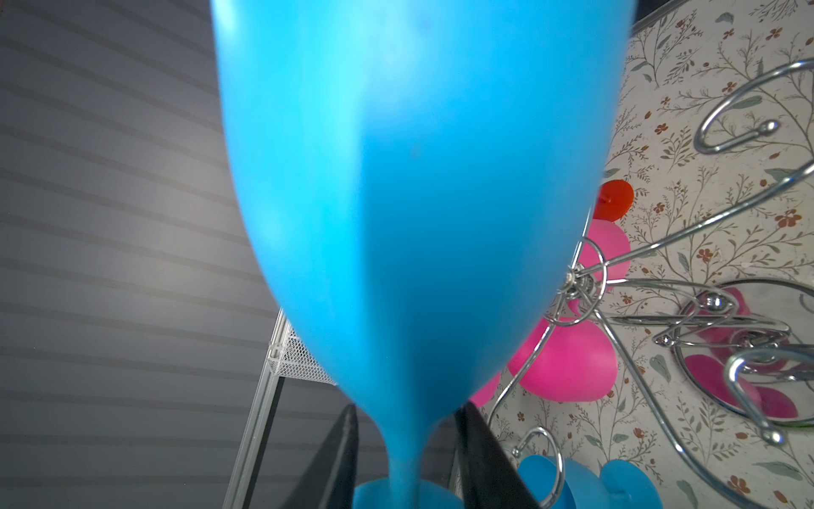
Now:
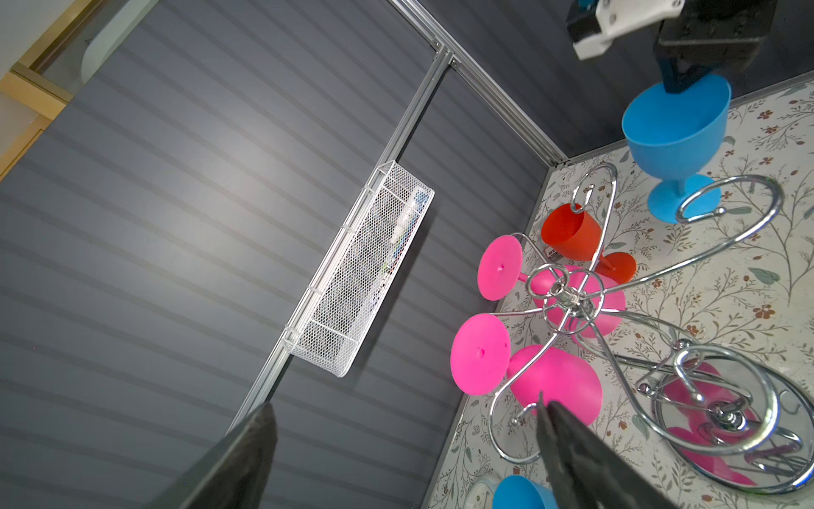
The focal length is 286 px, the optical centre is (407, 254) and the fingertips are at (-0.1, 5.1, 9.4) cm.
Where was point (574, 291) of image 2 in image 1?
[569, 269]
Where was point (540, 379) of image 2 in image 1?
[546, 364]
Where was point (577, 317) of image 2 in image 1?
[576, 299]
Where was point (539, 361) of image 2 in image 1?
[542, 350]
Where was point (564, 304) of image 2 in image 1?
[560, 288]
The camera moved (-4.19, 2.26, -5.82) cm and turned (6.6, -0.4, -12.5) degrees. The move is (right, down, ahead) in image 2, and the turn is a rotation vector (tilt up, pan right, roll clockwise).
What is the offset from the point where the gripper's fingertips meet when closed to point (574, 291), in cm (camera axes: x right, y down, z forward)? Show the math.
Match in image 1: (569, 269)
Lens distortion: small
Without the rotation = (569, 269) rotated by (-6.6, 0.4, 12.5) degrees = (564, 338)
Disparity in y = 338 - 291 = 47 px
Pixels from centre = 338 - 254 = 84 px
Depth = (focal length · move down - pixels from centre · move ahead) / disparity = (286 · 2.26 - 84 · (-5.82)) / 47 = (646.36 - (-488.88)) / 47 = 1135.24 / 47 = 24.2 cm
Right of the camera ≈ 14.1 cm
Down from the camera ≈ 2.9 cm
From the fingertips = (right, down, depth) - fingertips = (14.1, 2.9, 24.2) - (-0.1, 5.1, 9.4) = (14.2, -2.2, 14.8) cm
Is that point where the fingertips would close? no
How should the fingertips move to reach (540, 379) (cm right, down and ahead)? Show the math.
Match in image 1: (546, 364)
Lens distortion: small
Without the rotation = (546, 364) rotated by (-6.6, 0.4, 12.5) degrees = (524, 434)
Disparity in y = 434 - 379 = 55 px
Pixels from centre = 434 - 254 = 180 px
Depth = (focal length · move down - pixels from centre · move ahead) / disparity = (286 · 2.26 - 180 · (-5.82)) / 55 = (646.36 - (-1047.6)) / 55 = 1693.96 / 55 = 30.8 cm
Right of the camera ≈ 14.4 cm
Down from the camera ≈ 12.6 cm
From the fingertips = (right, down, depth) - fingertips = (14.4, 12.6, 30.8) - (-0.1, 5.1, 9.4) = (14.5, 7.5, 21.4) cm
Is that point where the fingertips would close? no
